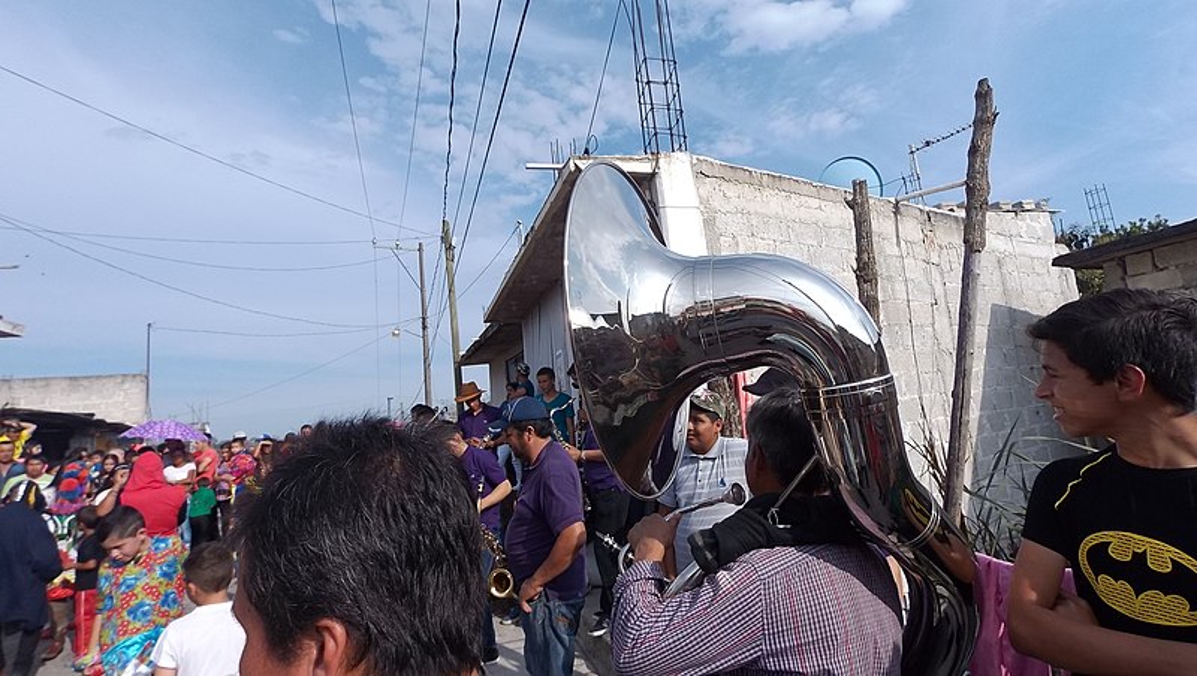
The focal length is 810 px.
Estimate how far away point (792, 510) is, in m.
2.141
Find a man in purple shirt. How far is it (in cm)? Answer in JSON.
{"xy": [488, 515], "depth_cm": 500.6}
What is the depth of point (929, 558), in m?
2.088
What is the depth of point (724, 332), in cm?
220.8
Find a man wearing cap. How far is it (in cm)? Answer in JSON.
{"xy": [702, 474], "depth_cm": 368.7}
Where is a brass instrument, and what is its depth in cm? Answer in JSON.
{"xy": [497, 569], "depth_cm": 423.8}
